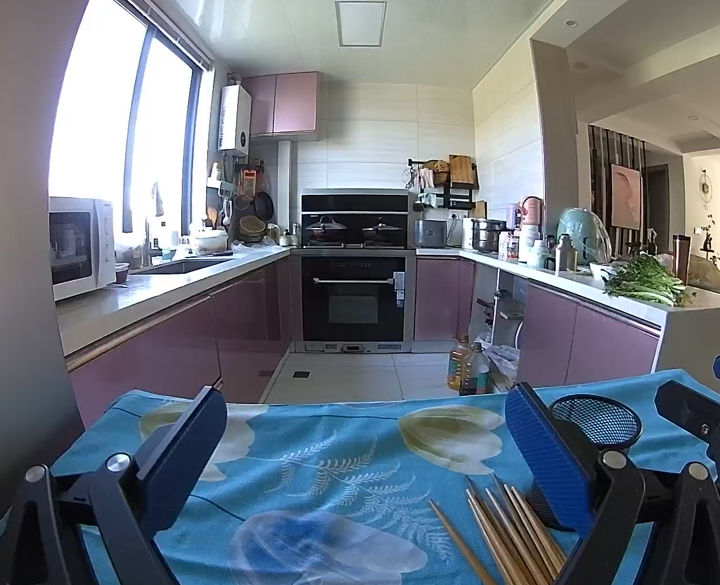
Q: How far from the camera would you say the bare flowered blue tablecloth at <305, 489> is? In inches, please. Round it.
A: Roughly 11 inches from the viewpoint.
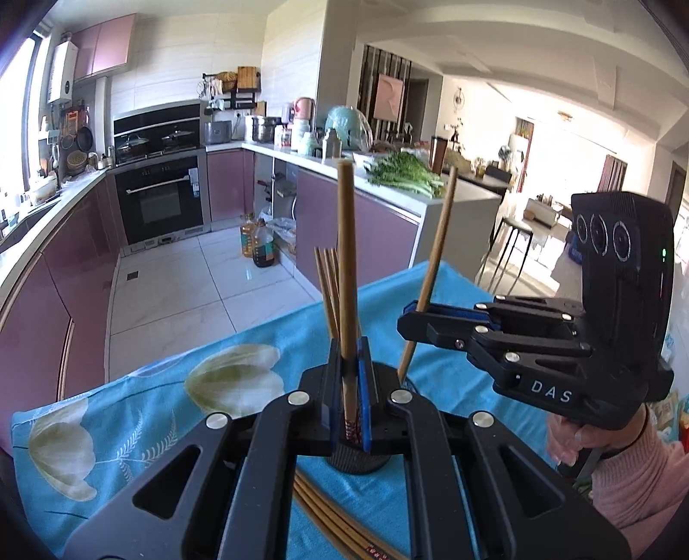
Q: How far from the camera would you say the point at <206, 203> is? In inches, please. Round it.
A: Roughly 81 inches from the viewpoint.
